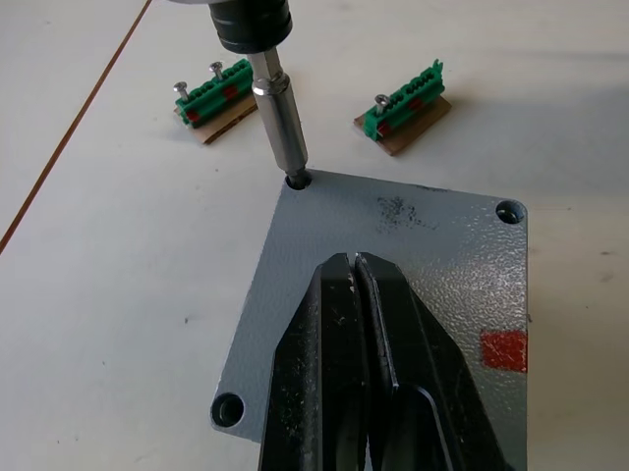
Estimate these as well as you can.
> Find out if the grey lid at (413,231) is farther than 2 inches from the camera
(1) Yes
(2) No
1
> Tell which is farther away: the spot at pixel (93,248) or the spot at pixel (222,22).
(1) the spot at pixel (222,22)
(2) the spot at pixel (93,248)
2
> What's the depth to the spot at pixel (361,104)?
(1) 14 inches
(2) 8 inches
2
